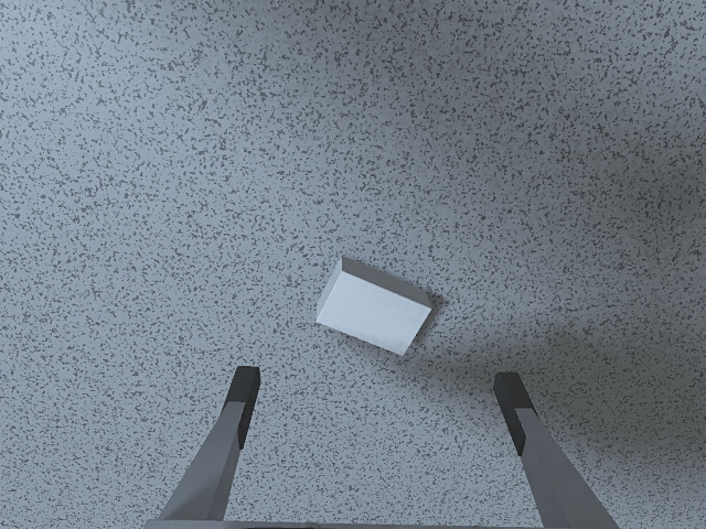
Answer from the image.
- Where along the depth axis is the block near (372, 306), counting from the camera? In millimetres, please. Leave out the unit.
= 203
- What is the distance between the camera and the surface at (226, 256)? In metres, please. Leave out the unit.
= 0.210
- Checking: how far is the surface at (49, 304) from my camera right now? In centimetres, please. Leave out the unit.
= 21.6
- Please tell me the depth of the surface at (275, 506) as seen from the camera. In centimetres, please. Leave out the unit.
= 26.8
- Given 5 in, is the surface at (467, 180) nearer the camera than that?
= Nope
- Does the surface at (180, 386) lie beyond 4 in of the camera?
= Yep
